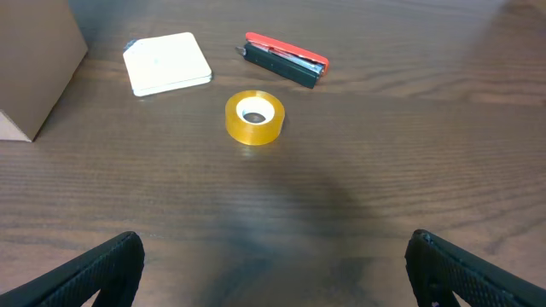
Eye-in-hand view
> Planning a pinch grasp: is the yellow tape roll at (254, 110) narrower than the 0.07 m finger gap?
Yes
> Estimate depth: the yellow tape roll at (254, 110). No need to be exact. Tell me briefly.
The camera is separated from the yellow tape roll at (254, 110) by 27 cm.
